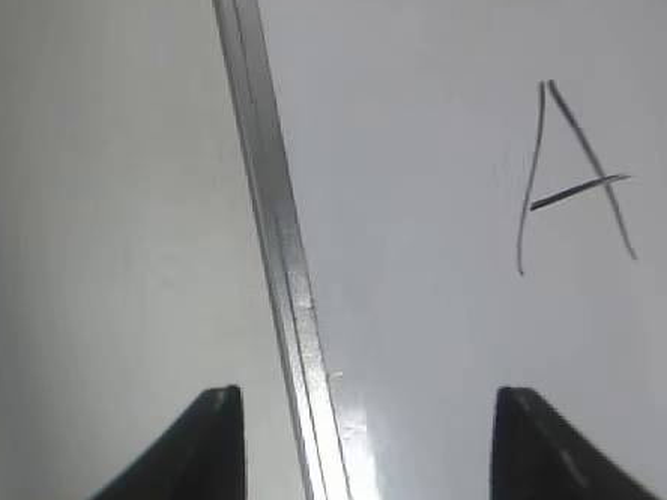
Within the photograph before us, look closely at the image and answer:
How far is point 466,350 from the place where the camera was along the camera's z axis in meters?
0.403

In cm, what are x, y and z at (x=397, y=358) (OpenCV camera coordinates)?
(3.5, 5.9, 39.9)

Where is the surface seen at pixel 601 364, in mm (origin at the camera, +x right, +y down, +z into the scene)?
(149, 63, 410)

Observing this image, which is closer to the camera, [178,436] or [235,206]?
[178,436]

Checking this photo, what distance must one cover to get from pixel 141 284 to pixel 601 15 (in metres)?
0.306

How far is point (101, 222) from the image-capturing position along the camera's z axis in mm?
393

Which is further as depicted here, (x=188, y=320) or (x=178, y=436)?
(x=188, y=320)

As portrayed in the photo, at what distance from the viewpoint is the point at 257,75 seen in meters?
0.409

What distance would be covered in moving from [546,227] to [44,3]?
0.982ft

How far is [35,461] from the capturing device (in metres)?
0.376

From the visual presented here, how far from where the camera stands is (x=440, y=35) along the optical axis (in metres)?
0.424

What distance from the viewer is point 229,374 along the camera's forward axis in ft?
1.292

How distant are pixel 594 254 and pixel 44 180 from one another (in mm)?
303

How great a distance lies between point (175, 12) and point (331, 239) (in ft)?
0.505

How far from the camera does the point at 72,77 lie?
0.400 metres

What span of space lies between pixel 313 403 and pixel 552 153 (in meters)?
0.195

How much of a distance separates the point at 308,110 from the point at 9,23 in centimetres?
16.3

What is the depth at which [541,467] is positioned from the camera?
0.304 feet

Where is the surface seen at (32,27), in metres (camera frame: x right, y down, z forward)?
(-0.160, -0.118, 0.398)

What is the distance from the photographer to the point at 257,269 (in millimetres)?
402
